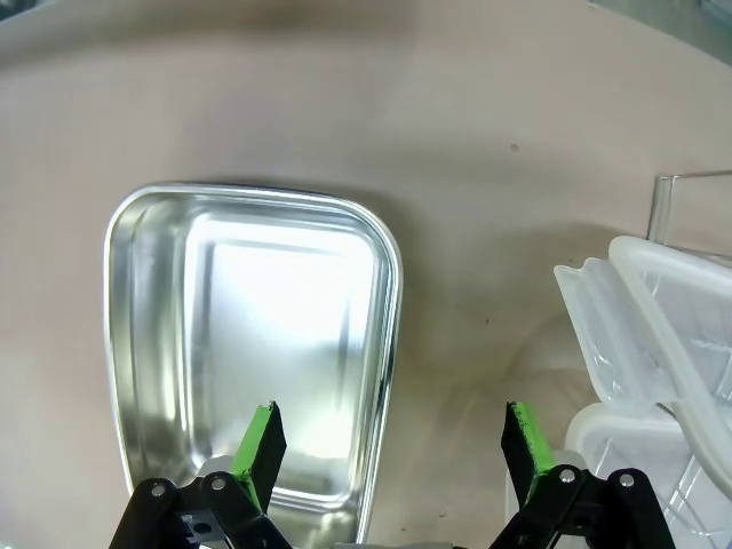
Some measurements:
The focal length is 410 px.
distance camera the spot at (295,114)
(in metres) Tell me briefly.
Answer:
Approximately 0.192 m.
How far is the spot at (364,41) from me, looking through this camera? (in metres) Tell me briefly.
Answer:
About 0.182 m from the camera.
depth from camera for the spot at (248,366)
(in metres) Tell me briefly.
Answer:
0.214 m from the camera.
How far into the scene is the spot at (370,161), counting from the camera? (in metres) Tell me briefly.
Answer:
0.192 m.
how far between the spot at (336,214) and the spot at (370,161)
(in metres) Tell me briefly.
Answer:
About 0.030 m, straight-line.
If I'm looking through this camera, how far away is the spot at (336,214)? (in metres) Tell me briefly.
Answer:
About 0.189 m from the camera.
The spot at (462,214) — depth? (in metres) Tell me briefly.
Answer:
Depth: 0.192 m.
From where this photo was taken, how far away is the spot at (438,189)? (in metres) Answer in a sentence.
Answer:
It's 0.191 m away.
